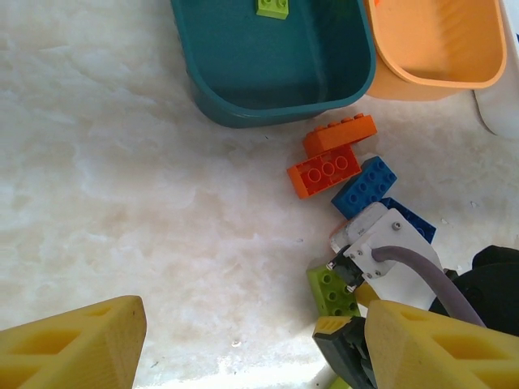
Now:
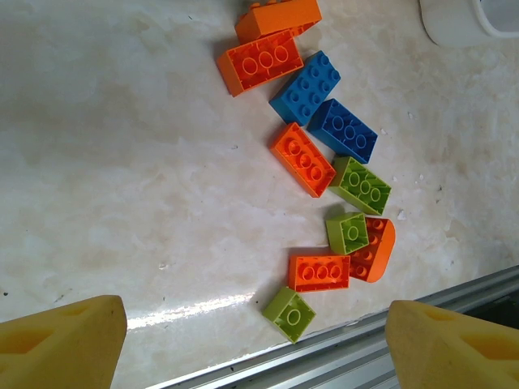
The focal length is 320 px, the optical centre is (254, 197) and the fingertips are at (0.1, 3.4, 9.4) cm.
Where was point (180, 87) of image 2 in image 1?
[257, 194]
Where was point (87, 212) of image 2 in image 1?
[181, 294]
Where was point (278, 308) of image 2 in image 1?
out of view
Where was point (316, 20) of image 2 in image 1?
[372, 133]
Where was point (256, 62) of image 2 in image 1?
[320, 172]
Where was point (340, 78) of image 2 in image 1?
[396, 178]
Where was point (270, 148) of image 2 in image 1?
[331, 241]
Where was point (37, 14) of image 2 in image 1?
[160, 147]
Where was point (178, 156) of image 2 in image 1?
[252, 249]
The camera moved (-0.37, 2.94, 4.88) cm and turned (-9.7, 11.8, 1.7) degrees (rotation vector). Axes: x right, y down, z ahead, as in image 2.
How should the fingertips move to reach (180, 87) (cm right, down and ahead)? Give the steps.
Match in image 1: (257, 194)
Lens distortion: small
Corrected for the turn = (257, 194) rotated by (9.7, -11.8, -1.7) degrees = (189, 139)
Shift in y = 139 - 87 = 52 px
Pixels from centre = 139 - 197 = -58 px
Depth = (focal length × move down - pixels from centre × move ahead) / shift = (320 × 2.94 - (-58) × 4.88) / 52 = (940.8 - (-283.04)) / 52 = 1223.84 / 52 = 23.5 cm
Right of the camera = (x - centre x) × depth / focal length = (180 - 254) × 23.5 / 320 = -5.4 cm
Down from the camera = (y - centre y) × depth / focal length = (87 - 197) × 23.5 / 320 = -8.1 cm
From the fingertips = (right, down, depth) - fingertips = (-5.4, -8.1, 23.5) - (0.1, 3.4, 9.4) = (-5.5, -11.5, 14.1) cm
Between the fingers? no
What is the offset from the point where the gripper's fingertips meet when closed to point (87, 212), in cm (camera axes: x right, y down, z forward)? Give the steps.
Match in image 1: (181, 294)
Lens distortion: small
Corrected for the turn = (181, 294) rotated by (9.7, -11.8, -1.7) degrees = (114, 245)
Shift in y = 245 - 212 = 33 px
Pixels from centre = 245 - 197 = 48 px
Depth = (focal length × move down - pixels from centre × move ahead) / shift = (320 × 2.94 - 48 × 4.88) / 33 = (940.8 - 234.24) / 33 = 706.56 / 33 = 21.4 cm
Right of the camera = (x - centre x) × depth / focal length = (87 - 254) × 21.4 / 320 = -11.2 cm
Down from the camera = (y - centre y) × depth / focal length = (212 - 197) × 21.4 / 320 = 1.0 cm
From the fingertips = (right, down, depth) - fingertips = (-11.2, 1.0, 21.4) - (0.1, 3.4, 9.4) = (-11.3, -2.4, 12.0) cm
Between the fingers? no
